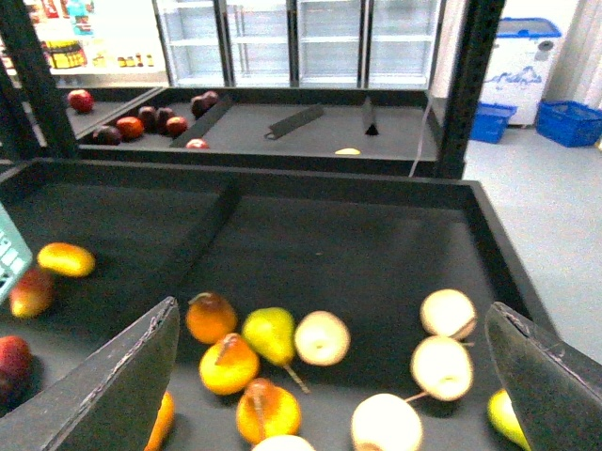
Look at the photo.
distance from the surface at (577, 433) to the mango at (66, 259)? about 0.823m
Find which of the mango at (66, 259) and the surface at (439, 387) lies farther from the camera. the mango at (66, 259)
The surface at (19, 22) further away than the surface at (577, 433)? yes
Which of these two is further from the camera: the surface at (333, 299), the surface at (540, 372)? the surface at (333, 299)
depth of the surface at (40, 147) about 1.070m
If you stretched a string from the surface at (19, 22) straight to the surface at (407, 393), how long would it be? about 1.136m
What depth does the camera see the surface at (407, 393) at? about 0.508m
Please determine how far apart the surface at (40, 147) and the surface at (439, 387) are. about 1.188m
